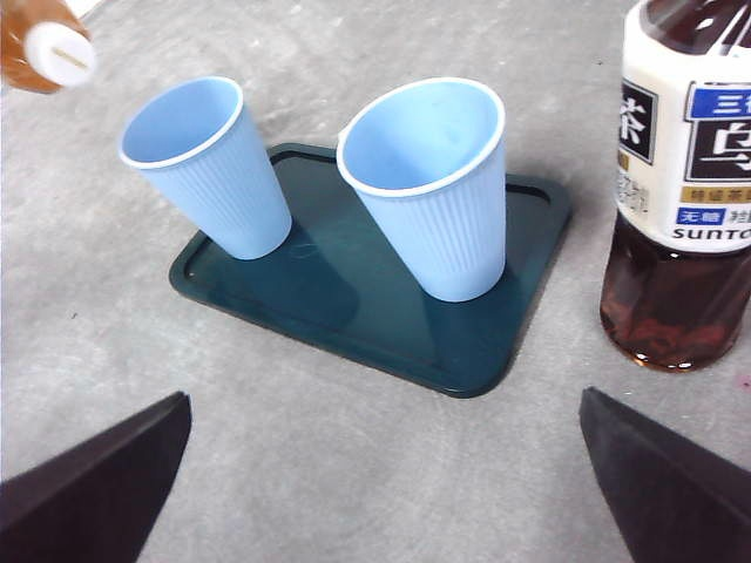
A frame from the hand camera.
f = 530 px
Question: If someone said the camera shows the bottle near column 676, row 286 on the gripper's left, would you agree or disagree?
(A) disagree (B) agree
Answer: A

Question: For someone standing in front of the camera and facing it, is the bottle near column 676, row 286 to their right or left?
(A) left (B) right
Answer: A

